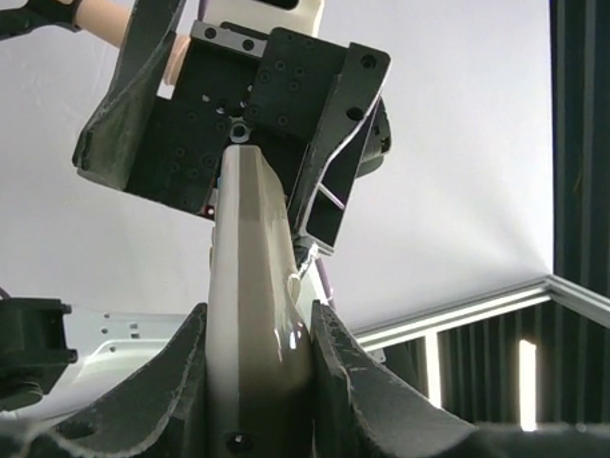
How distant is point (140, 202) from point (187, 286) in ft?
0.476

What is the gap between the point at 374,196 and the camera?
0.901 m

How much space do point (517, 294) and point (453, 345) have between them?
3.088 metres

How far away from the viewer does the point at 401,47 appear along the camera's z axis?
2.785 feet

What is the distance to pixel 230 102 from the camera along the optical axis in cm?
28.9

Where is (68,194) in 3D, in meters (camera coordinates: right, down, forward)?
(-0.321, -0.047, 0.764)

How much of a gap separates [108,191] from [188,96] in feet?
1.751

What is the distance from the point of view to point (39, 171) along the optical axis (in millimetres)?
744

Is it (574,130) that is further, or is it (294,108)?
(574,130)

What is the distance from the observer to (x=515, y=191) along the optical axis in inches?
38.32

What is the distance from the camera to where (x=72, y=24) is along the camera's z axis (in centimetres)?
51.3

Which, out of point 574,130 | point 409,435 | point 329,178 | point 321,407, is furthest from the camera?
point 574,130

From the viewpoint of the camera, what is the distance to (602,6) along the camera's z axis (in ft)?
7.017

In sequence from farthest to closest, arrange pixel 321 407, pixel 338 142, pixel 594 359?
pixel 594 359 → pixel 338 142 → pixel 321 407

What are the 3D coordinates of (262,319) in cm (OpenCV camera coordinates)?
(-0.8, 1.8, 11.1)

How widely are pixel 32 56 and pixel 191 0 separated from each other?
0.217 m

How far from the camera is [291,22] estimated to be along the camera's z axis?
30.5 cm

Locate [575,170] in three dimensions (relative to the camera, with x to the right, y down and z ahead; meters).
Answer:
(1.105, -0.240, 2.413)

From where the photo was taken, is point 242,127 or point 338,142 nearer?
point 338,142

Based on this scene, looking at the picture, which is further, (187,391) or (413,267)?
(413,267)

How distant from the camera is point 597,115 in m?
2.257

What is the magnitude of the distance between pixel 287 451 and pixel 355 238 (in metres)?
0.808
